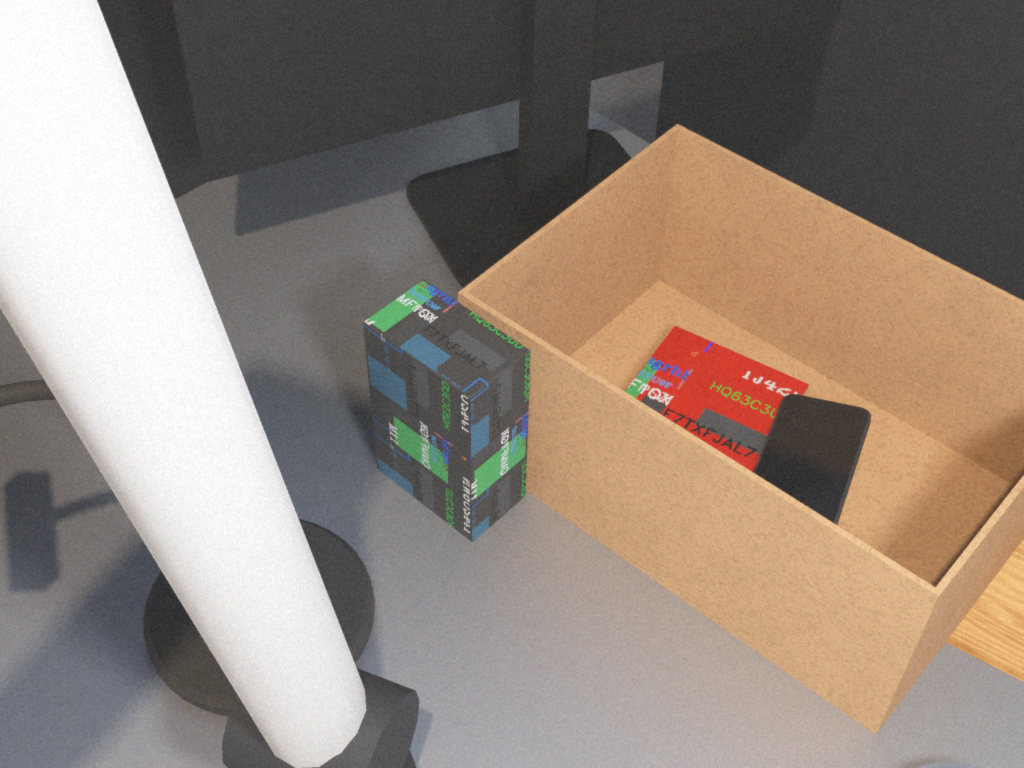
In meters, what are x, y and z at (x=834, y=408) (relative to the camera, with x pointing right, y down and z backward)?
(0.255, 0.019, -1.063)

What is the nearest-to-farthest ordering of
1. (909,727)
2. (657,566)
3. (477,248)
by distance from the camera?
1. (909,727)
2. (657,566)
3. (477,248)

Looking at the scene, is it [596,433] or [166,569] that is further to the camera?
[596,433]

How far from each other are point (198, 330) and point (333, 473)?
0.622 m

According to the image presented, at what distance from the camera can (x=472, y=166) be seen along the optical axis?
1.293m

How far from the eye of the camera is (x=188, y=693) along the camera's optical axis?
0.909 meters

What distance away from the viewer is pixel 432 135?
1341 mm

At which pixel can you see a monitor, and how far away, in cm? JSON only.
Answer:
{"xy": [439, 70], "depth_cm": 109.6}

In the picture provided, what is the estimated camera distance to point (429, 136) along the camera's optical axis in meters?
1.339

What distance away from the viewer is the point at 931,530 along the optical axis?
3.352 feet

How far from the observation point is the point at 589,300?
1.111 metres

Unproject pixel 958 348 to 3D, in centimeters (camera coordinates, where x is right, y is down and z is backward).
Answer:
(33.5, -2.7, -101.0)

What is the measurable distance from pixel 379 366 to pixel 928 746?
17.97 inches

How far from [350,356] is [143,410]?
0.696 m

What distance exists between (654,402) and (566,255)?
14.2 cm

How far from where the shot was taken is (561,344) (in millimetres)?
1113

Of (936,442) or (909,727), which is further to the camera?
(936,442)

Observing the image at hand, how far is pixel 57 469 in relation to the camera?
1.054m
